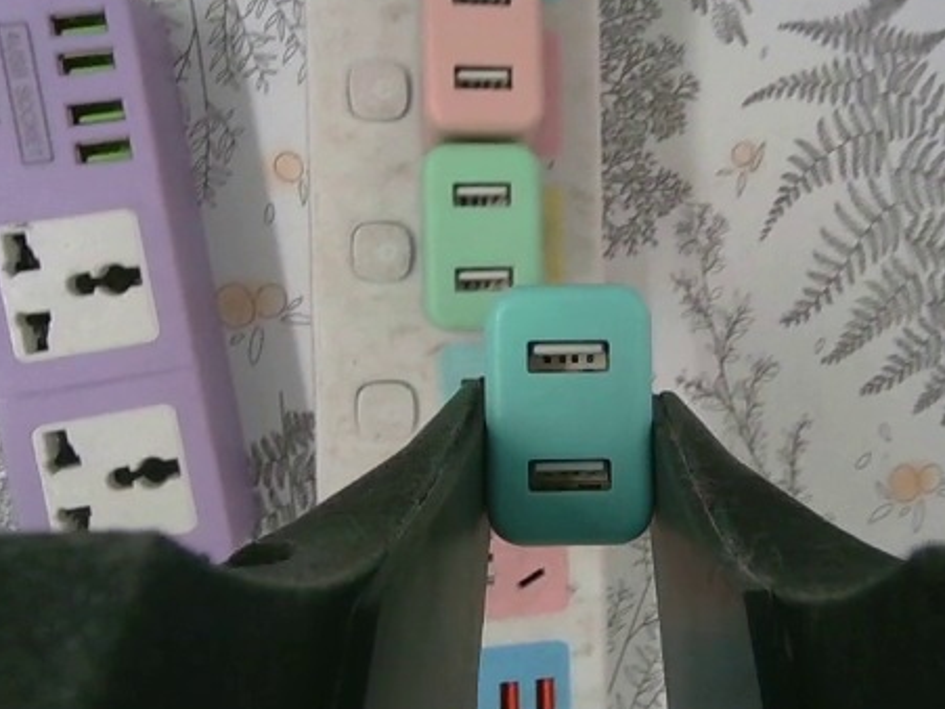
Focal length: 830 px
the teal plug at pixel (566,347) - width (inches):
1.0
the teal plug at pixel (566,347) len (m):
0.039
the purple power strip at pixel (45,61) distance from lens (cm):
19.9
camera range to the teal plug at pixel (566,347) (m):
0.125
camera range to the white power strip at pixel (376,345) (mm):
217
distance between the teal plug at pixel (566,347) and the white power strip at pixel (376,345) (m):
0.105
